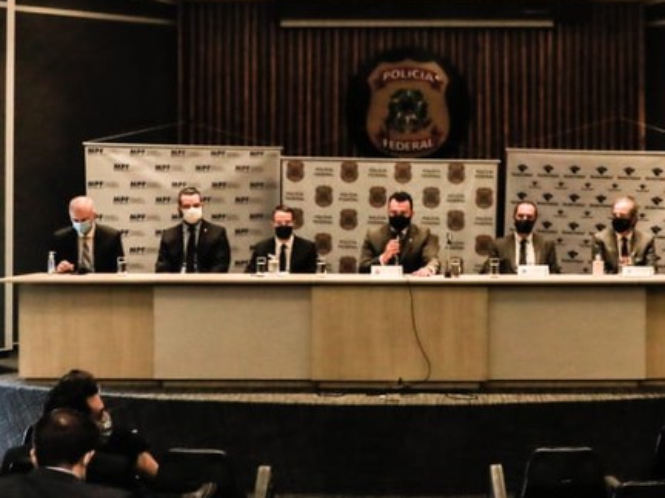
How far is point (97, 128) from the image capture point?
1205 centimetres

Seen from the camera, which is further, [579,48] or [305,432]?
[579,48]

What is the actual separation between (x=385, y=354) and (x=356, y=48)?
19.3 ft

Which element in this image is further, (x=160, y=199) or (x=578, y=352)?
(x=160, y=199)

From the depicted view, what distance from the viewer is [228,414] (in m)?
7.64

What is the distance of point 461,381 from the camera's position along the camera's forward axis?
7.77m

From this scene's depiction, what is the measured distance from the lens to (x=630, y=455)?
7.58 m

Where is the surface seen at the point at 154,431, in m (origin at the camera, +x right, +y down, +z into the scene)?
(-1.06, 1.09, 7.76)

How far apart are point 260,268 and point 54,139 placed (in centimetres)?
398

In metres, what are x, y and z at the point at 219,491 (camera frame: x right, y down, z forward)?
(-0.45, 0.97, 5.17)

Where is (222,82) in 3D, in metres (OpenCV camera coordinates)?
(-1.13, -1.72, 13.01)

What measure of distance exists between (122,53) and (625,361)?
21.6 ft

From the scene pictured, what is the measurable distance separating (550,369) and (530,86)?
5657 mm

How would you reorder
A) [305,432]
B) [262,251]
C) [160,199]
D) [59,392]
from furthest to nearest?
1. [160,199]
2. [262,251]
3. [305,432]
4. [59,392]

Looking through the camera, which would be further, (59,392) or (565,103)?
(565,103)

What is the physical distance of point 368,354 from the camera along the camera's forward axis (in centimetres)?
776

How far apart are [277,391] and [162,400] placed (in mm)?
697

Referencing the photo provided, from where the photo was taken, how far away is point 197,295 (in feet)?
25.8

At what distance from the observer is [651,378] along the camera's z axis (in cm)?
782

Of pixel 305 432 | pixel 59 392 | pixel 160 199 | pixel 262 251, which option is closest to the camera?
pixel 59 392

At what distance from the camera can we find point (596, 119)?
1273 cm

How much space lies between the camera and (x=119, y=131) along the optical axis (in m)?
12.3

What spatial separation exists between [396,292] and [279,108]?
5648 mm
